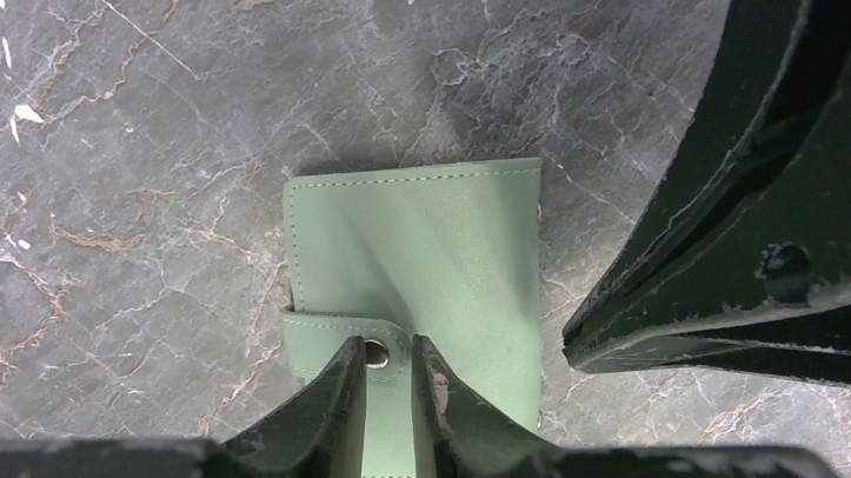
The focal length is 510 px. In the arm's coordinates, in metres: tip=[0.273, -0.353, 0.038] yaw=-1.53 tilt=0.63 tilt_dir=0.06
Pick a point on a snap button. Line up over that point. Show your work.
Snap button: at (377, 353)
Spot straight below the gripper: (388, 339)
Offset right in the picture ≈ -0.003 m
Offset up in the picture ≈ -0.005 m
Picture right, in the arm's axes = (cos(yaw), sin(yaw)) = (cos(-1.53), sin(-1.53)) = (0.041, -0.999)
Picture up, in the arm's axes = (-sin(yaw), cos(yaw)) = (0.999, 0.041)
Move = offset right × picture right + offset up × picture up = -0.003 × (0.041, -0.999) + (-0.005) × (0.999, 0.041) = (-0.005, 0.003) m
New position = tip + move = (0.273, -0.353) + (-0.005, 0.003) = (0.268, -0.350) m
Length of the move = √((-0.005)² + 0.003²) = 0.006 m
Lined up to begin with (within 0.02 m)? 0.006 < 0.02, so yes
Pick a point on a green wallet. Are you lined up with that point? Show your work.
Green wallet: at (412, 247)
Spot straight below the gripper: (388, 339)
Offset right in the picture ≈ 0.007 m
Offset up in the picture ≈ 0.029 m
Picture right, in the arm's axes = (cos(yaw), sin(yaw)) = (cos(-1.53), sin(-1.53)) = (0.041, -0.999)
Picture up, in the arm's axes = (-sin(yaw), cos(yaw)) = (0.999, 0.041)
Move = offset right × picture right + offset up × picture up = 0.007 × (0.041, -0.999) + 0.029 × (0.999, 0.041) = (0.029, -0.006) m
New position = tip + move = (0.273, -0.353) + (0.029, -0.006) = (0.302, -0.359) m
Length of the move = √(0.029² + (-0.006)²) = 0.030 m
Lined up (within 0.02 m)? 0.030 ≥ 0.02, so no
